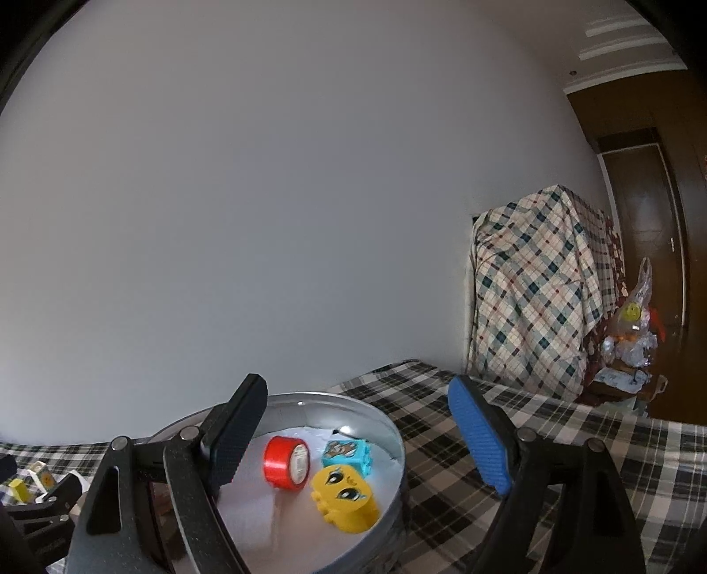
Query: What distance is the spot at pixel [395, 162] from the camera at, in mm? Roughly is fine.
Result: About 510 mm.
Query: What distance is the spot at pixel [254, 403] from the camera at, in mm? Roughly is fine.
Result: About 93 mm.
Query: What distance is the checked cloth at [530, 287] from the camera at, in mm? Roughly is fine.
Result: About 545 mm.
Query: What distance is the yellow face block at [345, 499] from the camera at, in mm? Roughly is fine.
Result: About 161 mm.
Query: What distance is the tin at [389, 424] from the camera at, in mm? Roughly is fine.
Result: About 218 mm.
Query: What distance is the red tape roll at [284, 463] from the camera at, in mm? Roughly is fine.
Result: About 197 mm.
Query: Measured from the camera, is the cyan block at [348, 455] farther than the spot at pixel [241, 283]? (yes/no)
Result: No.
